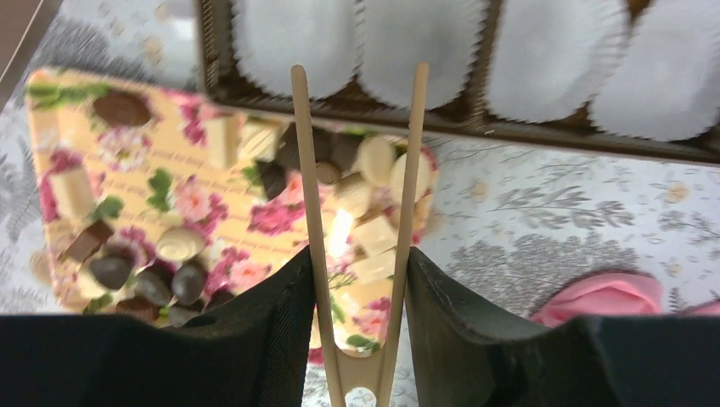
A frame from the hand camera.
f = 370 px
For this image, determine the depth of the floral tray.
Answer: 0.288 m or so.
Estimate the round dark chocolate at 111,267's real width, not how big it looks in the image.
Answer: Somewhere near 0.031 m.
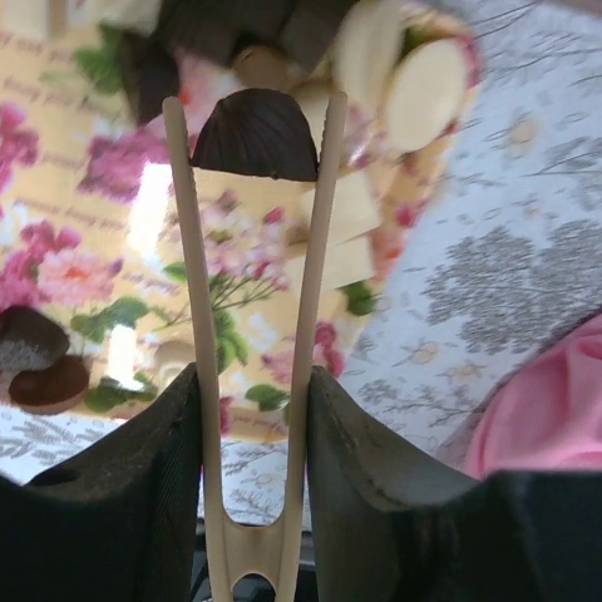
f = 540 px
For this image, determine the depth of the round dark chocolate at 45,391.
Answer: 0.248 m or so.
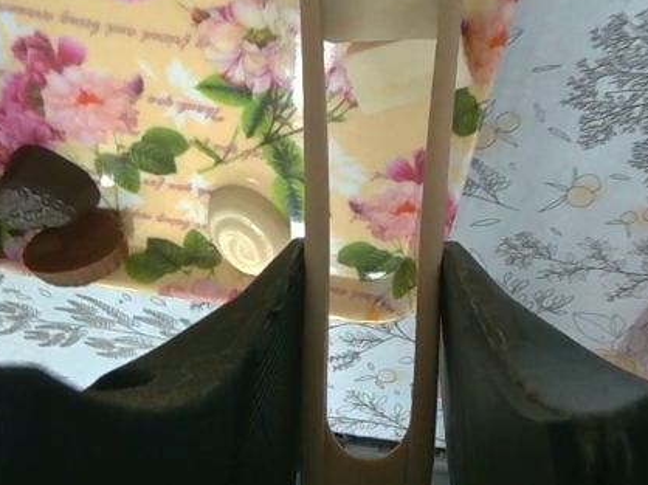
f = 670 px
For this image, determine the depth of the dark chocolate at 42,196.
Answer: 0.232 m or so.
